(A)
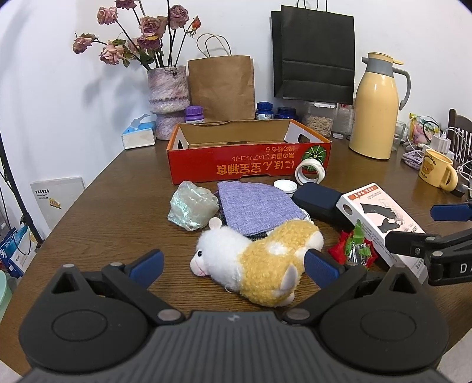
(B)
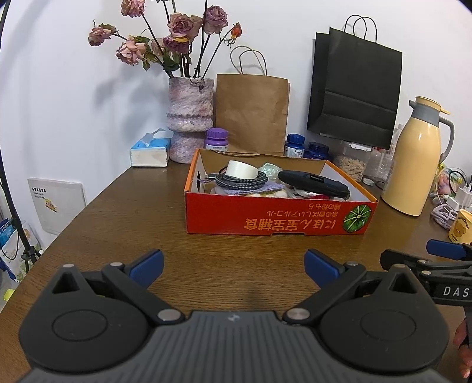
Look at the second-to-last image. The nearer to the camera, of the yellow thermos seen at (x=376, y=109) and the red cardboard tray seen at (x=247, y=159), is the red cardboard tray.
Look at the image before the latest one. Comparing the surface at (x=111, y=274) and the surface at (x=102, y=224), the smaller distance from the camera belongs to the surface at (x=111, y=274).
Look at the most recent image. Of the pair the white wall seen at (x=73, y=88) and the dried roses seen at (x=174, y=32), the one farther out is the white wall.
